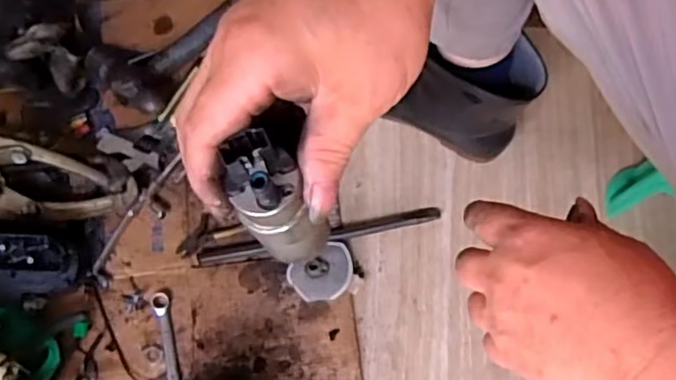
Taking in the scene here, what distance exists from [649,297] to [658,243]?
1.662 ft

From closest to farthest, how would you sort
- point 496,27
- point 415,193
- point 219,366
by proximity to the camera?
point 496,27 → point 219,366 → point 415,193

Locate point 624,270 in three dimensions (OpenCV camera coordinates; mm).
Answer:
(126, 36, 278)

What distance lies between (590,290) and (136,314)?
0.55m

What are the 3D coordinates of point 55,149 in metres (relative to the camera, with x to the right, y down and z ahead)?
(-0.311, -0.043, 0.735)

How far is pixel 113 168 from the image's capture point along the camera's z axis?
73.1cm

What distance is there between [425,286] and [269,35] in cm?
50.8

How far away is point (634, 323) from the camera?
10.26 inches

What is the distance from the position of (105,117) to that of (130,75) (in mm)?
75

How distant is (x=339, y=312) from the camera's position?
0.69m

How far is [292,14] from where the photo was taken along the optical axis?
0.829 ft

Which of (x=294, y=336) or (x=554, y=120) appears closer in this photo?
(x=294, y=336)

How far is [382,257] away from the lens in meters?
0.72

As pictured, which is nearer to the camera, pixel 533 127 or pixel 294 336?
pixel 294 336

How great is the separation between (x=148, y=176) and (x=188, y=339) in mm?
192

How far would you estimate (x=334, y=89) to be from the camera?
0.27 m

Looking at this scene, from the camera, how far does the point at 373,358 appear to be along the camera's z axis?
2.240 ft

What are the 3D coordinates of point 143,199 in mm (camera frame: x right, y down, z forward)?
(-219, 12, 743)

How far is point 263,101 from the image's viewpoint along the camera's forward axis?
0.858ft

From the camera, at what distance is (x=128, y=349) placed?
689mm

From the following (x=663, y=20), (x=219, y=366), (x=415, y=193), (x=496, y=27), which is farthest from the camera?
(x=415, y=193)

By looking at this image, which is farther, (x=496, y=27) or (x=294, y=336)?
(x=294, y=336)

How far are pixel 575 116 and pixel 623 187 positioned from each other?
0.12 metres
